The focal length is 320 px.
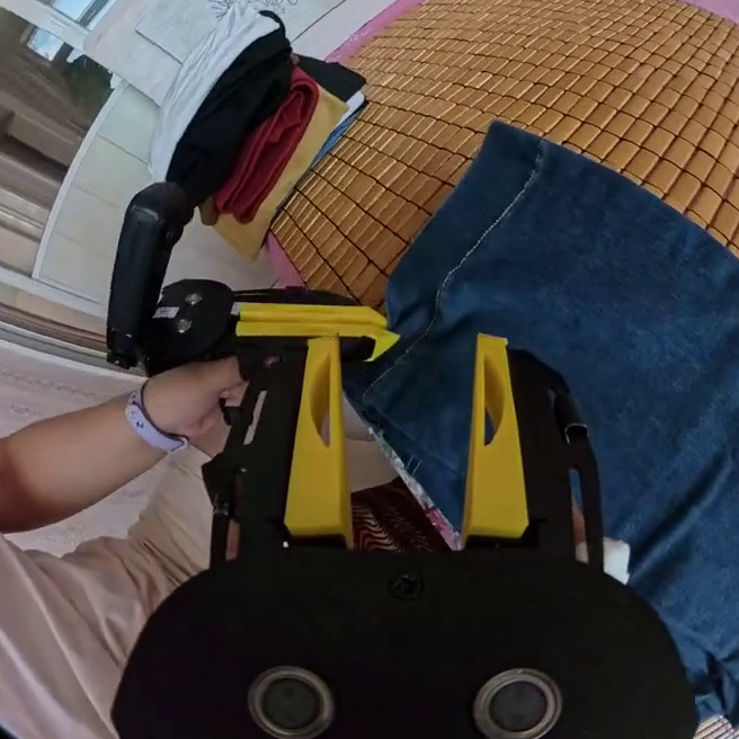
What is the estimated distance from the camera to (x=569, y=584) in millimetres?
42

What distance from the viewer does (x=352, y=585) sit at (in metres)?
0.05

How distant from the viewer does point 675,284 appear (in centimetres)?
15.1

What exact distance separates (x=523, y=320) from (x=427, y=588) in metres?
0.21

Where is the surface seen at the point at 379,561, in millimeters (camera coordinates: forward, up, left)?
(52, -35, -1)

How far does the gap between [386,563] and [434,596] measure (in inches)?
0.40

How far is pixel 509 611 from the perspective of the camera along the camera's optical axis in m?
0.04

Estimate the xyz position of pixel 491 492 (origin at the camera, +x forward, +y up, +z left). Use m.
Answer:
(0.065, -0.028, -0.027)

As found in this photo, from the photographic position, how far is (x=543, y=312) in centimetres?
20.9

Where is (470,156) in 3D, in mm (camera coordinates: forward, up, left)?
(272, 224, -102)

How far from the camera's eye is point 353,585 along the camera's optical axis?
0.05m

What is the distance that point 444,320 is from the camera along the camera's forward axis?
25.2cm

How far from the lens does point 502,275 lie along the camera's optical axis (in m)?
0.23

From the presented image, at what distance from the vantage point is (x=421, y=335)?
0.865ft
